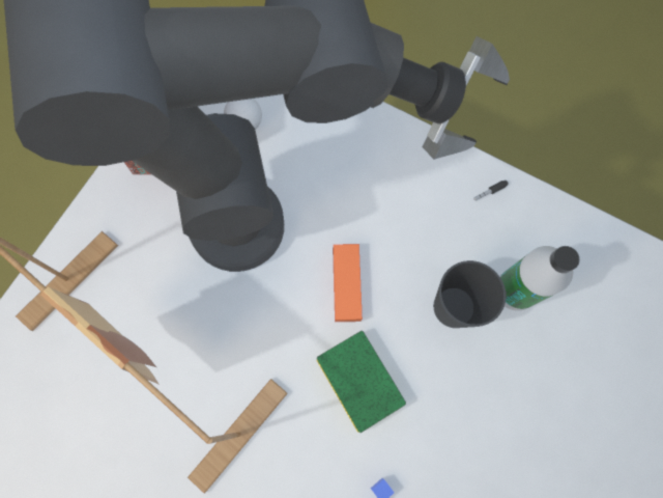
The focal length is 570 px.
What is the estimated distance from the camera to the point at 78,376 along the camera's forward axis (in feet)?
2.499

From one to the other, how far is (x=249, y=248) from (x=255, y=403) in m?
0.206

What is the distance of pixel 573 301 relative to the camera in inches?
32.18

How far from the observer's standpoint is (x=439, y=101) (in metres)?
0.608

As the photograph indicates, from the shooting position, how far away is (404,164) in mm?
869

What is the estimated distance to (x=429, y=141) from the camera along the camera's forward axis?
0.674m

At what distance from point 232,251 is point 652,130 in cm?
159.6

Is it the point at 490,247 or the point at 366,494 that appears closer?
the point at 366,494

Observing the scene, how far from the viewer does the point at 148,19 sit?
16.82 inches

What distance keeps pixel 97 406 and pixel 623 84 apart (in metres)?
1.833

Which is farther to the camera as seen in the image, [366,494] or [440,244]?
[440,244]

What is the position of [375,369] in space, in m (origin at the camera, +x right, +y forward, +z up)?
(0.058, 0.753, -0.159)

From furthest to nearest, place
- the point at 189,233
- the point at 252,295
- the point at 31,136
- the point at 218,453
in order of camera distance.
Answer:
the point at 252,295, the point at 218,453, the point at 189,233, the point at 31,136

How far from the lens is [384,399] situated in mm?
742

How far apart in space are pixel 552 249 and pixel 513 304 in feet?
0.401

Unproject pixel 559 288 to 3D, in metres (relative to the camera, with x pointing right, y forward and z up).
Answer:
(0.278, 0.694, -0.049)

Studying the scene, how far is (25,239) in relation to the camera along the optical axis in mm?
1634
